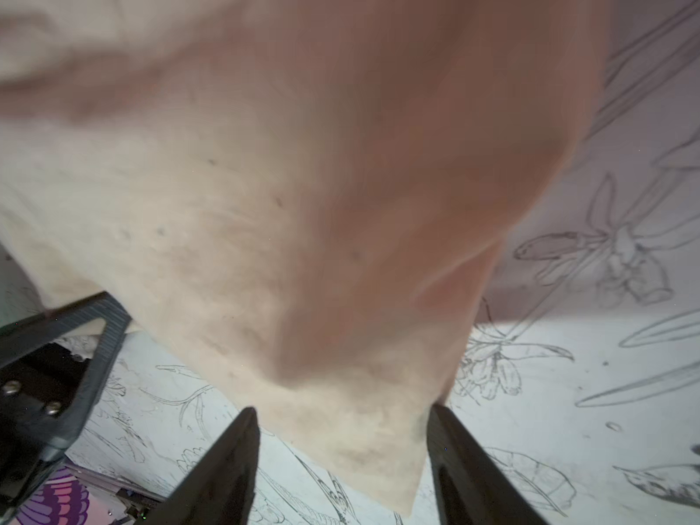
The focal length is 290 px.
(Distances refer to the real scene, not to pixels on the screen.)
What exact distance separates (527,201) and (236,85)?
81 millimetres

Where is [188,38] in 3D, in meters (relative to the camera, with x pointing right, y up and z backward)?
(-0.037, 0.048, -0.066)

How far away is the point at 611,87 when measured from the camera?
69 millimetres

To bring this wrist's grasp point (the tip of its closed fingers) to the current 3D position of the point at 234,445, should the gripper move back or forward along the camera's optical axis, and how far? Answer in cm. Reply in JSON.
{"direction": "back", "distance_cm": 2.0}

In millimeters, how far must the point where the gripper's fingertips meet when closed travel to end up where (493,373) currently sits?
61

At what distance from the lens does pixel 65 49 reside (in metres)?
0.07

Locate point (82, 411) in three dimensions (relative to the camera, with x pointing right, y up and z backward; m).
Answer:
(-0.151, -0.078, -0.166)

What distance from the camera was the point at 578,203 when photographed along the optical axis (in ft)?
0.27

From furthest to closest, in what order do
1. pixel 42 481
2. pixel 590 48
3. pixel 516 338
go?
pixel 42 481
pixel 516 338
pixel 590 48

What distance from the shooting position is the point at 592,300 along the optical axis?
0.09 metres

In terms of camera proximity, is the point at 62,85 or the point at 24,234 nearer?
the point at 62,85

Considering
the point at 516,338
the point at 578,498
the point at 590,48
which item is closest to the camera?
the point at 590,48

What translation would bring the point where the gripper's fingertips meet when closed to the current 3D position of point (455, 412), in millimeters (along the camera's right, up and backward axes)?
(48, -14, -38)

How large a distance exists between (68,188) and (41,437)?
0.491 feet

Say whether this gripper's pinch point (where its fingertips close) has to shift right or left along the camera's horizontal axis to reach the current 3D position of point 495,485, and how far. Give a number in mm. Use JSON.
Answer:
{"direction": "right", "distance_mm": 32}

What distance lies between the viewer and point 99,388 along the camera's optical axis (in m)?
0.17

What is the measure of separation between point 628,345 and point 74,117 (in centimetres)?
17.2

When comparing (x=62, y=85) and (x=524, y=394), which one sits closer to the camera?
(x=62, y=85)

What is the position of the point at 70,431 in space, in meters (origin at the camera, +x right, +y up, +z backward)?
(-0.155, -0.087, -0.162)

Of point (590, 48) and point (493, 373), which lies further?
point (493, 373)

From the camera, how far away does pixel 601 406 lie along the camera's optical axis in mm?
108

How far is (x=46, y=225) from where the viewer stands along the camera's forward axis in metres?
0.11

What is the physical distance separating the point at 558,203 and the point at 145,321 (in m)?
0.17

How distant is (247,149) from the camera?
74mm

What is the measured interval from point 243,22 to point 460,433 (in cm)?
10.9

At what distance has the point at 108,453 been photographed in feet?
1.34

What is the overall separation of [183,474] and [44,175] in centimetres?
35.3
